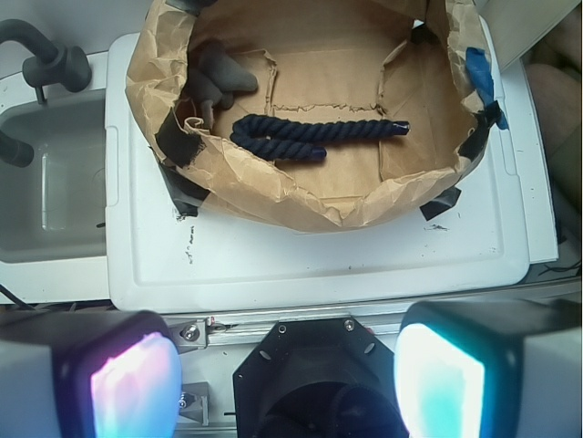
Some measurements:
Query: Report the point-to-point distance between the white lid at (319,256) and the gray animal at (214,78). I need it in centimeters. Format: JSON
Result: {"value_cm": 19.3}
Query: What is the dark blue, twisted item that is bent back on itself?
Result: A piece of rope
Query: Range to the white lid at (319,256), in centimeters? Format: JSON
Result: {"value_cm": 28.8}
Query: how far away is the gray animal at (214,78) from the camera in this shot
I need it in centimeters. Format: JSON
Result: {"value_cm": 27.4}
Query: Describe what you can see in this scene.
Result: An open brown paper bag with a dark blue rope and a soft-looking grey object inside sits on a white board. A grey sink with a dark faucet is to the left. Parts of the robot or gripper, including two glowing lights, show along the bottom.
Query: The spot at (559,214) and the spot at (211,269): distance, in centimeters? Format: JSON
Result: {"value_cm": 36.2}
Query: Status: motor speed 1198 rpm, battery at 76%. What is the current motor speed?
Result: The motor speed is 1198 rpm.
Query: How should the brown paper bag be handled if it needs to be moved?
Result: Hold it gently with support from below, since the paper is creased and could tear.
